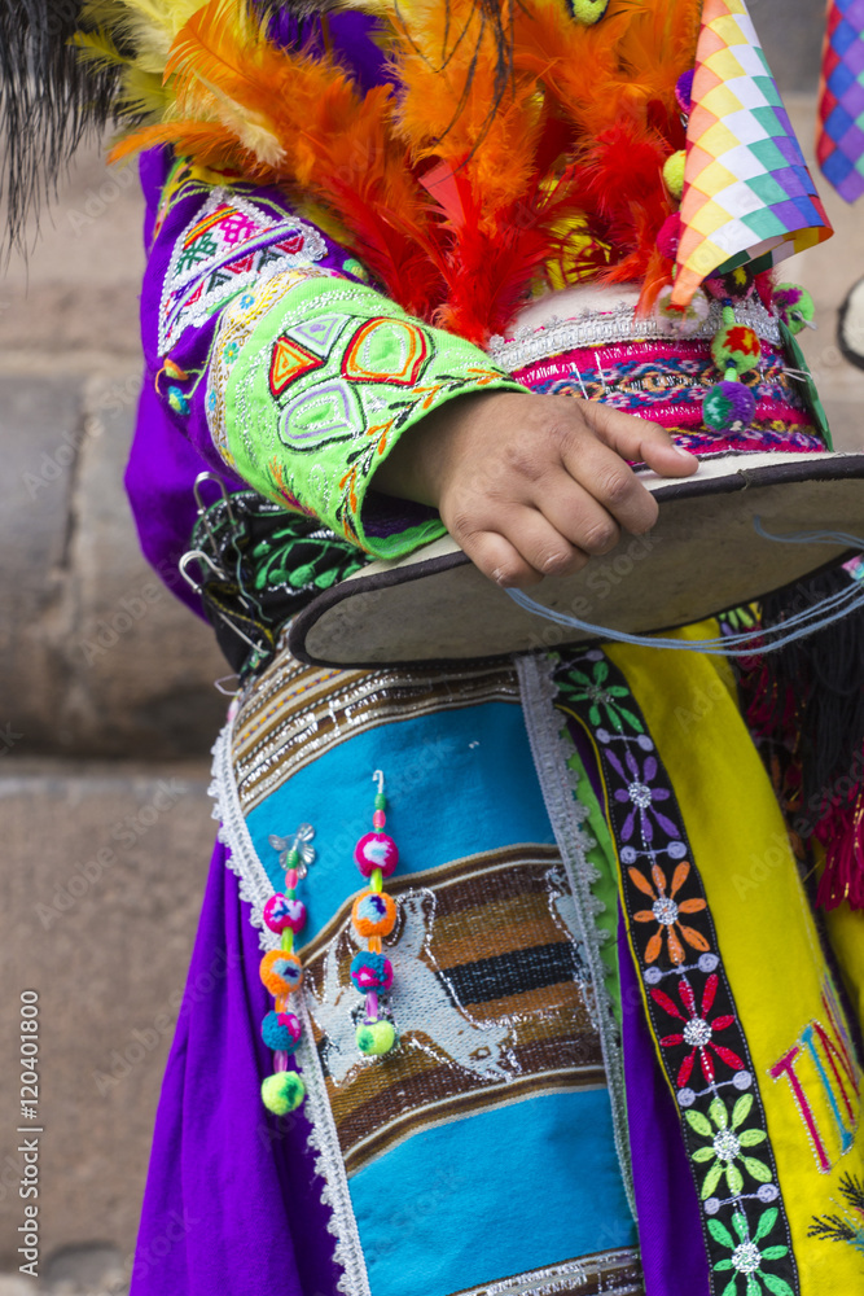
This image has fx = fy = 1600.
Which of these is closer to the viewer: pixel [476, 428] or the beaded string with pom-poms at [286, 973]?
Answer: Pixel [476, 428].
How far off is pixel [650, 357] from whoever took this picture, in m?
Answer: ~0.79m.
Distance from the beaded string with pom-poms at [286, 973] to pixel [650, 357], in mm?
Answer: ~362mm.
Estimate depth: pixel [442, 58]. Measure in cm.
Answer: ~80cm.
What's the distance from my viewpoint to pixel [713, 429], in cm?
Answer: ~76cm.
